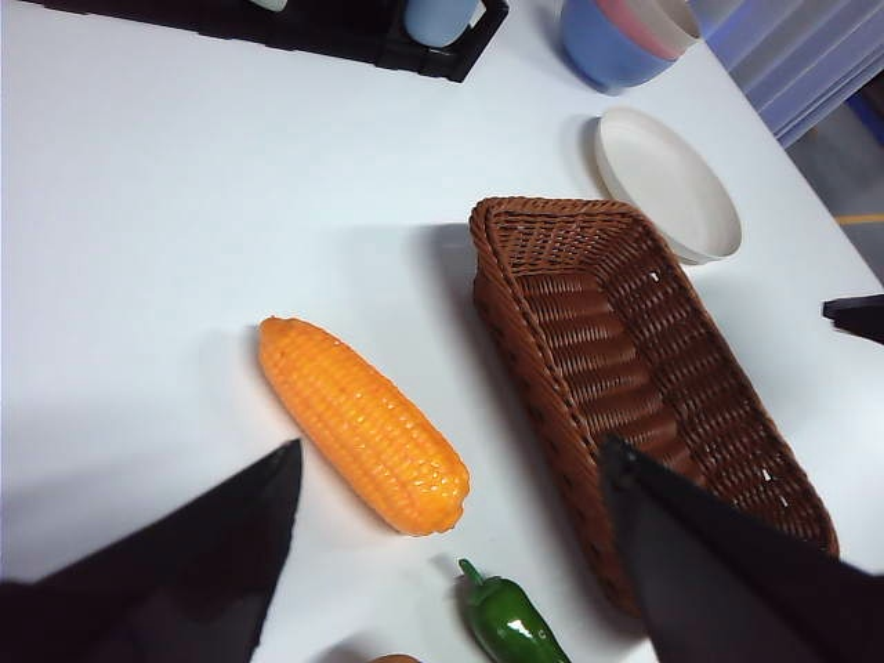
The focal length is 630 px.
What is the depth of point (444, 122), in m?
0.542
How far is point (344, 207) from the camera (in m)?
0.427
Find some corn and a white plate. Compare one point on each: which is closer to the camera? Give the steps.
Corn: at (362, 424), depth ~ 29.6 cm
White plate: at (670, 184), depth ~ 70.6 cm
Comparison: 29.6 < 70.6
Answer: corn
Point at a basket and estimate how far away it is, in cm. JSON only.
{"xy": [553, 401], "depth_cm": 34.5}
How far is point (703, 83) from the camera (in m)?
0.956
